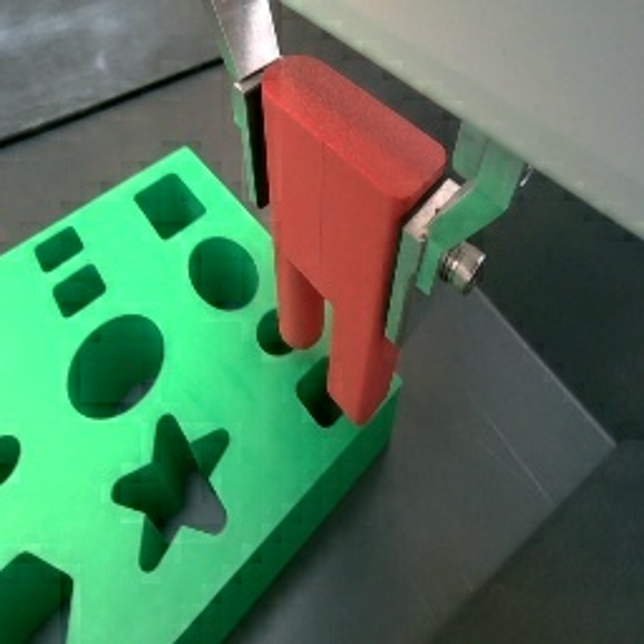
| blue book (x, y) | Not in the image. |
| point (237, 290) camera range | 286mm. |
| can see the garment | No. |
